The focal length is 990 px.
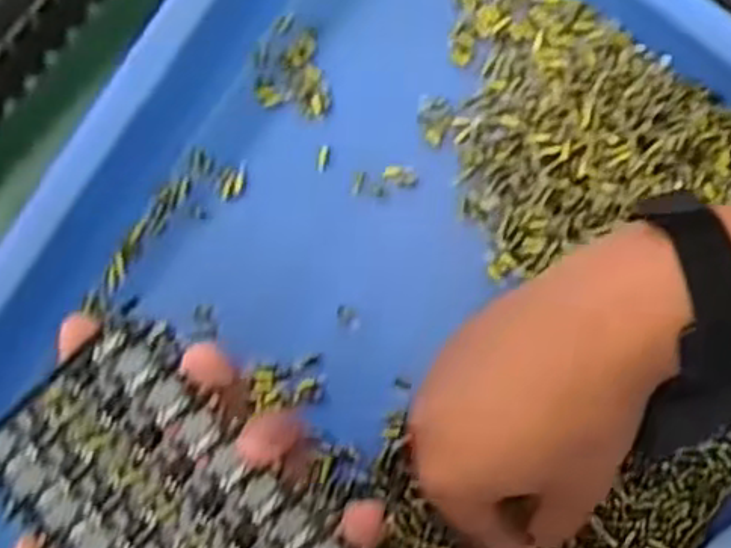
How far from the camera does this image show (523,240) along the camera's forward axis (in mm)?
446

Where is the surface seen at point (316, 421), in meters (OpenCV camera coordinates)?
(-0.018, 0.068, 0.466)

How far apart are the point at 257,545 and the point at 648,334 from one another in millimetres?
152

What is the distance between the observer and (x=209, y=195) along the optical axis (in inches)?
19.00

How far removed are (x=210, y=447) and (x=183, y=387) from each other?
0.023 meters

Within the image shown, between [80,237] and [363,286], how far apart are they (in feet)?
0.393

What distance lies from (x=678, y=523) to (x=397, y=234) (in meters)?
0.184

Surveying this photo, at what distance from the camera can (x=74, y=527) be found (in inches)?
14.41

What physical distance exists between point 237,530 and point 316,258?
14.9 cm

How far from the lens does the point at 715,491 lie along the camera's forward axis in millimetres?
423

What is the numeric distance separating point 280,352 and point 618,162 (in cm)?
17.6

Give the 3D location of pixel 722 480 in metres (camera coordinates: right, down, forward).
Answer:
(0.162, 0.095, 0.423)

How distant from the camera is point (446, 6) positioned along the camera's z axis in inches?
17.86

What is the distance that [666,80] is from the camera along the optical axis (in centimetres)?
42.8

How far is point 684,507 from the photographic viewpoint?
425mm

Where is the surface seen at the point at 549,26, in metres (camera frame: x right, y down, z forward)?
(0.084, -0.111, 0.441)

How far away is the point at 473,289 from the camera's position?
0.449 m

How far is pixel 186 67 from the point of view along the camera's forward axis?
17.95 inches
